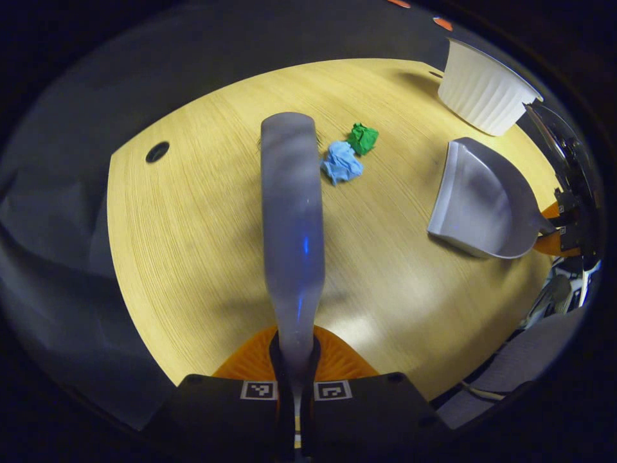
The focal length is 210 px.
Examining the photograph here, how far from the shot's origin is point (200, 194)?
10.31 inches

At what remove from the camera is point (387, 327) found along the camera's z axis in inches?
8.34

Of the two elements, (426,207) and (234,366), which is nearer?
(234,366)

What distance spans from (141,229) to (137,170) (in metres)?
0.15

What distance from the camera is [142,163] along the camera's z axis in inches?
10.94

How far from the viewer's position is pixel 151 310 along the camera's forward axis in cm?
21.3

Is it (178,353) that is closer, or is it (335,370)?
(335,370)

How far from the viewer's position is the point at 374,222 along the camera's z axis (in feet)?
0.82

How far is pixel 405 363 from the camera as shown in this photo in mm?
195

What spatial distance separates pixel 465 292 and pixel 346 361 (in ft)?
0.80

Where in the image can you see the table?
(191, 232)

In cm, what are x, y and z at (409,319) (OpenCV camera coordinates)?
(12.9, 12.4, 21.3)

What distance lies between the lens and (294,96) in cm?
31.6

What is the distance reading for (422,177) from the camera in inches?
10.73

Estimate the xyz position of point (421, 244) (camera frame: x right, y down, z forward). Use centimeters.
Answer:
(15.0, 1.8, 24.2)

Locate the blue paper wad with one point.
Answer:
(342, 163)

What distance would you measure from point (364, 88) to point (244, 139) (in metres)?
0.31

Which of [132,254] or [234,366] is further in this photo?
[132,254]

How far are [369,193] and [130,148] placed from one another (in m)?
0.50

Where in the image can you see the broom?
(291, 212)
